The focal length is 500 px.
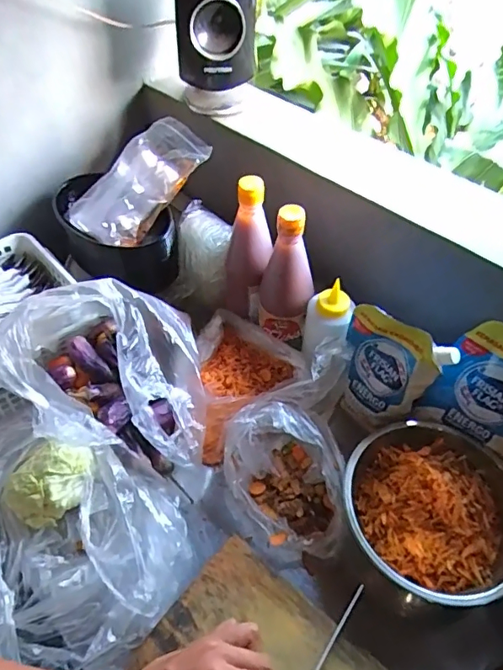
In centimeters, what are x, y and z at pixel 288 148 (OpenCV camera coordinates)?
(6.2, -31.5, 83.8)

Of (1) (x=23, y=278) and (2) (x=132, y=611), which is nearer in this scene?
(2) (x=132, y=611)

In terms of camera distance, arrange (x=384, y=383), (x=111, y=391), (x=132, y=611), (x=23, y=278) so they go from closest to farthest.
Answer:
(x=132, y=611)
(x=384, y=383)
(x=111, y=391)
(x=23, y=278)

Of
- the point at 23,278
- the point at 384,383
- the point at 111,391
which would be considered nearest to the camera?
the point at 384,383

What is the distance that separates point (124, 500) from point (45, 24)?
1.914 feet

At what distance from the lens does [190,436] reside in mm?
568

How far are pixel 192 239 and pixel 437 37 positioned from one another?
3.567 ft

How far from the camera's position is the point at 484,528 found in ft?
1.758

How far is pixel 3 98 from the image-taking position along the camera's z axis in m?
0.713

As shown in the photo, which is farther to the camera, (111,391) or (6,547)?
(111,391)

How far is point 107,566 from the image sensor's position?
51.0 cm

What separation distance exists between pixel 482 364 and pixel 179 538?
384 mm

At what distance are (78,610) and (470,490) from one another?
0.432m

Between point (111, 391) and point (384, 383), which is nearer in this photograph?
point (384, 383)

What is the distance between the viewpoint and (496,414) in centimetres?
55.7

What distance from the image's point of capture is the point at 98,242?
0.686 m

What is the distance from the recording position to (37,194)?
84.8 centimetres

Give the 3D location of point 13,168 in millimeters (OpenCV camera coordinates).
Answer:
(-390, -273, 811)

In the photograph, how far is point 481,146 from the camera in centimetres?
146.5

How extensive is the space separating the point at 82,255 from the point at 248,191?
29.5 cm

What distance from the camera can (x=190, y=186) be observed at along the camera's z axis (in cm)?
71.6

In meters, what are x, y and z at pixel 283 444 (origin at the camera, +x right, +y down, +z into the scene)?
(0.039, 0.132, 0.605)

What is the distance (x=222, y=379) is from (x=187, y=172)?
29.6cm
